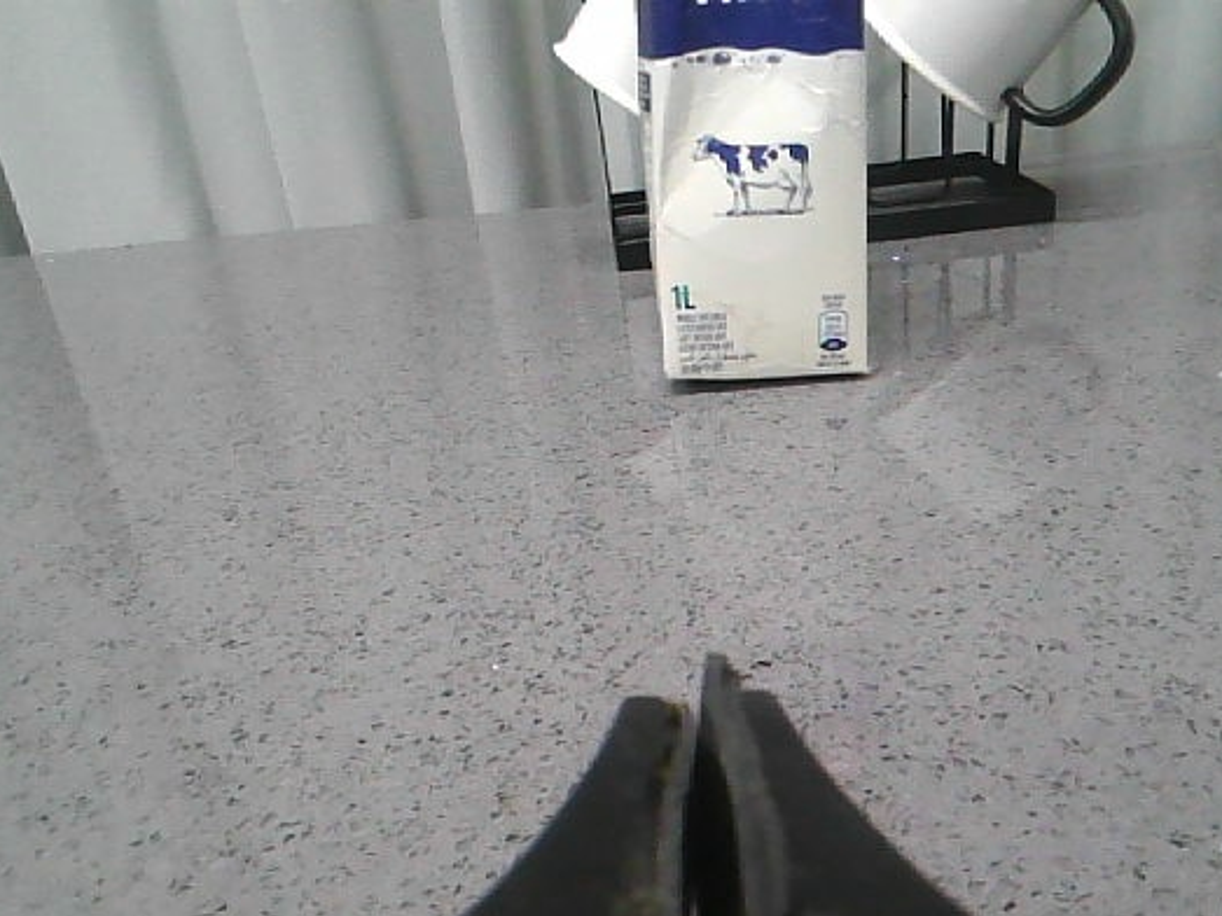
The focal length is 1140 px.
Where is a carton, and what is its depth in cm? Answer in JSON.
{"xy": [748, 82], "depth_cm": 37.5}
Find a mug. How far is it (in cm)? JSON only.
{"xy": [977, 47], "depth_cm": 53.4}
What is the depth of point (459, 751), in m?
0.24
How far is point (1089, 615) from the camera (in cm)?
26.7
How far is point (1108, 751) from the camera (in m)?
0.23
